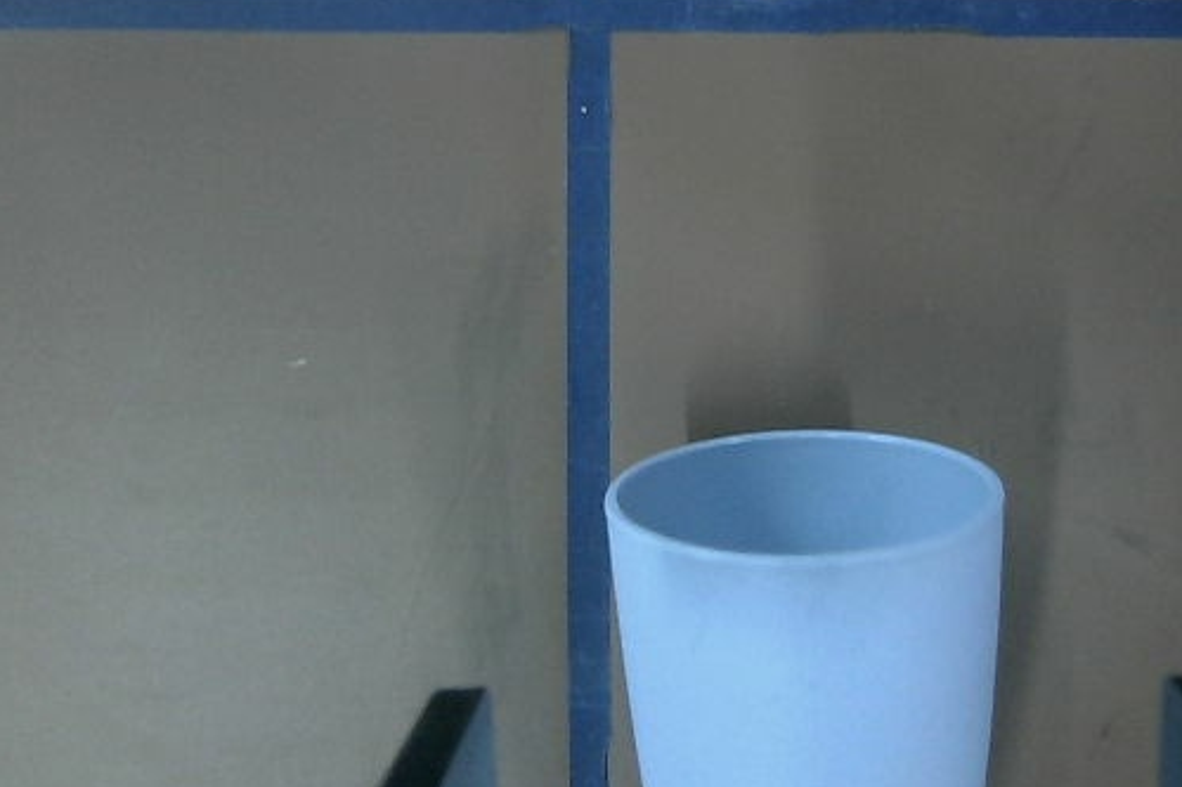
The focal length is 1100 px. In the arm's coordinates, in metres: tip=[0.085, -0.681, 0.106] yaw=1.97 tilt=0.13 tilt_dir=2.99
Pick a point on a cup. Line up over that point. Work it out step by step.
Cup: at (809, 573)
Where the gripper would land: (798, 650)
Offset right in the image ≈ 0.001 m
Offset up in the image ≈ 0.014 m
Image right, in the arm's axes = (cos(yaw), sin(yaw)) = (cos(1.97), sin(1.97)) = (-0.389, 0.921)
Image up, in the arm's axes = (-sin(yaw), cos(yaw)) = (-0.921, -0.389)
Move = offset right × image right + offset up × image up = 0.001 × (-0.389, 0.921) + 0.014 × (-0.921, -0.389) = (-0.013, -0.005) m
Target = tip + move = (0.085, -0.681) + (-0.013, -0.005) = (0.072, -0.686) m
Length of the move = √((-0.013)² + (-0.005)²) = 0.014 m
Lined up before the move (within 0.02 m)? 0.014 < 0.02, so yes
